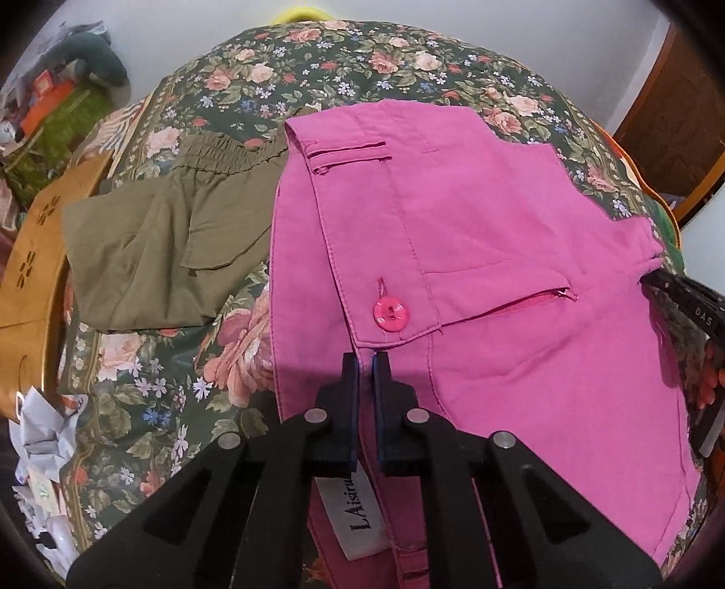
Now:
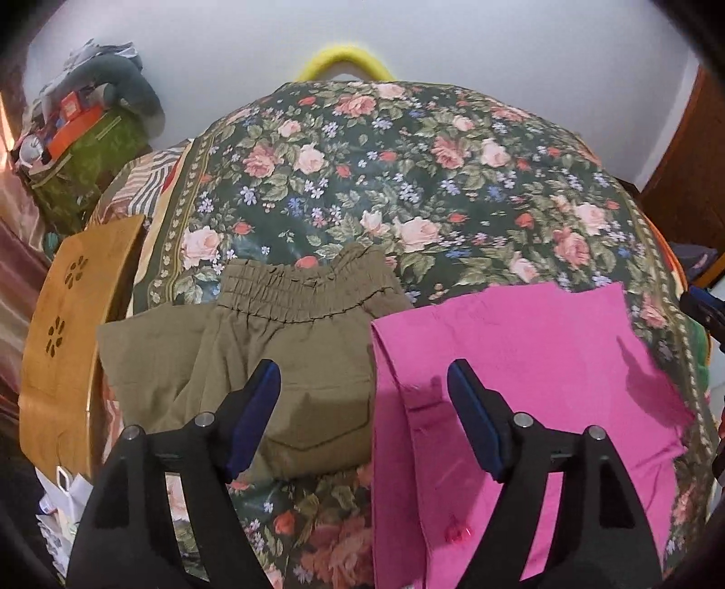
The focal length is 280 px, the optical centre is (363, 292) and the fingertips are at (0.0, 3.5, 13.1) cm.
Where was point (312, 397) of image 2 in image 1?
[243, 219]
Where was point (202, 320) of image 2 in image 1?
[156, 186]
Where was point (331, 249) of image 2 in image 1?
[275, 132]
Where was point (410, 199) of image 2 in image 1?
[347, 93]
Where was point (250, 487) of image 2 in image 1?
[179, 334]
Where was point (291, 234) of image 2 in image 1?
[241, 124]
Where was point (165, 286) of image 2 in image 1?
[128, 173]
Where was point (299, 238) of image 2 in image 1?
[248, 126]
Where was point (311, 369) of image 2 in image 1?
[245, 203]
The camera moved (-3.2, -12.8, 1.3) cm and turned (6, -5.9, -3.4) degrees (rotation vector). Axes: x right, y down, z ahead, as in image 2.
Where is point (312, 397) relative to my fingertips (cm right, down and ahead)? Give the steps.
Match in image 1: (243, 219)
Lens distortion: too large to triangulate
Depth: about 21.3 cm
Right of the camera: about -4.1 cm
Down from the camera: about 8.5 cm
Offset = (right, down, depth) - fingertips = (-4.1, 8.5, 21.3) - (0.0, 3.5, 13.1) = (-4.1, 5.0, 8.2) cm
Between the fingers? no
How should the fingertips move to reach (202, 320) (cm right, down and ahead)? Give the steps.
Match in image 1: (156, 186)
Lens distortion: too large to triangulate
Depth: about 24.1 cm
Right of the camera: about -15.9 cm
Down from the camera: about 2.7 cm
Offset = (right, down, depth) - fingertips = (-15.9, 2.7, 24.1) - (0.0, 3.5, 13.1) = (-15.9, -0.8, 11.0) cm
Between the fingers? no
